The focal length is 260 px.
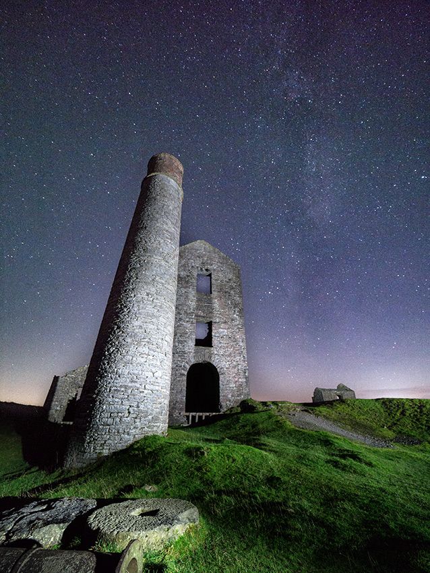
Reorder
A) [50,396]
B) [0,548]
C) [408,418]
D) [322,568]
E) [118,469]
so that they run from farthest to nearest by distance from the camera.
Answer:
[50,396] > [408,418] > [118,469] > [322,568] > [0,548]

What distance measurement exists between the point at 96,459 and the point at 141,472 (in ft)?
7.42

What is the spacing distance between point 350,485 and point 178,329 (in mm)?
12429

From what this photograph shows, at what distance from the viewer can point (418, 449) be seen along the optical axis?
32.3 feet

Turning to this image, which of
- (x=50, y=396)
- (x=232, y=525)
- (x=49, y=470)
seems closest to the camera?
(x=232, y=525)

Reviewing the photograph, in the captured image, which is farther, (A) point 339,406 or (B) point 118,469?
(A) point 339,406

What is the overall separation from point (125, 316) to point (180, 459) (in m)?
4.76

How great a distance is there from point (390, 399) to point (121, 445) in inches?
560

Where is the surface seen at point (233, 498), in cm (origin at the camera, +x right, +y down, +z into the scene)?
(31, 360, 446)

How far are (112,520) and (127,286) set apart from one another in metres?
7.11

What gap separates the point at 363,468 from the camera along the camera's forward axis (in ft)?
20.1

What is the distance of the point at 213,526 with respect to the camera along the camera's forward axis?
12.4 ft

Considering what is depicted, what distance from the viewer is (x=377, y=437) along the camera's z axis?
1109cm

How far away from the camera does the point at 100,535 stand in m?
3.13

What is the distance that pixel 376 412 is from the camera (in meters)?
13.4

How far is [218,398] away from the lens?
15586 mm

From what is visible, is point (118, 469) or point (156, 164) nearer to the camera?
point (118, 469)

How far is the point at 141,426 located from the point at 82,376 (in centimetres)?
1202

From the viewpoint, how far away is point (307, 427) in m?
10.5

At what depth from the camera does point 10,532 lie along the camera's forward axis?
3391mm

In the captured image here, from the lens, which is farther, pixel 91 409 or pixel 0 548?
pixel 91 409

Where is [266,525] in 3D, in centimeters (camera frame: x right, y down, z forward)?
(74, 343, 377)

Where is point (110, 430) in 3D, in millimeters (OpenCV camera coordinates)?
(-3039, 4173, 7605)
